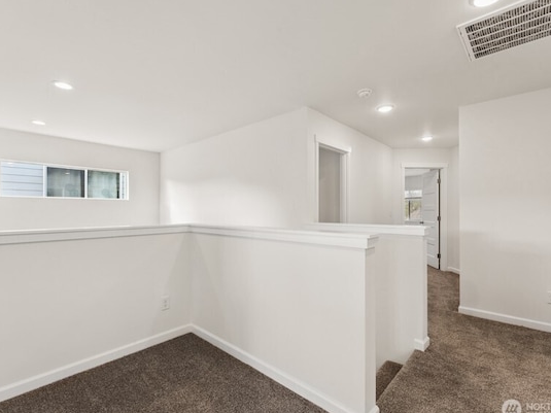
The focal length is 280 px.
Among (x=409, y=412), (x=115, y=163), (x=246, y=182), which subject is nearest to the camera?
(x=409, y=412)

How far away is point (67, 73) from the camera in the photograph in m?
2.49

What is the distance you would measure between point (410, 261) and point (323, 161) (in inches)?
103

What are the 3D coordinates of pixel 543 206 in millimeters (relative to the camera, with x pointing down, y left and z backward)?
(-1, -2720, -2819)

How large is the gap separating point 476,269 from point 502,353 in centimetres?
108

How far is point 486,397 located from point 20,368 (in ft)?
10.3

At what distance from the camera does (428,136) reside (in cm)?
470

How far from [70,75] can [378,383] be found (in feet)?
12.4

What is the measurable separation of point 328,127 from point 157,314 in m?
2.92

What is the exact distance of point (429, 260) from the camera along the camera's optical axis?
19.4 feet

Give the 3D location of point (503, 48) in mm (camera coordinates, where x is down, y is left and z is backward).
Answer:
(-1183, -1707, -2086)

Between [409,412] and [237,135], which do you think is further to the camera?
[237,135]

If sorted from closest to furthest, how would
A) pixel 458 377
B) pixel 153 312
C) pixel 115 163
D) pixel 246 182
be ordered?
pixel 458 377, pixel 153 312, pixel 246 182, pixel 115 163

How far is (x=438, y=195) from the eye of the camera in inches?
224

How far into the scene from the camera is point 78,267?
2159 mm

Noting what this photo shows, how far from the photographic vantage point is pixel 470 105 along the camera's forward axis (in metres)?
3.25

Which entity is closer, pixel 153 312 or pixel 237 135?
pixel 153 312

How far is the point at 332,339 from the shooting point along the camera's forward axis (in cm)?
173

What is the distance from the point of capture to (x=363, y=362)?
157 centimetres

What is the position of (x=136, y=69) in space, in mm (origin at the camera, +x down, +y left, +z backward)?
(-1196, 1214, -2428)

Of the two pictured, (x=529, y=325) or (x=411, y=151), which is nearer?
(x=529, y=325)

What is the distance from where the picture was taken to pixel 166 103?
3.21 m

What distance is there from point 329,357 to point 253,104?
2.67 meters
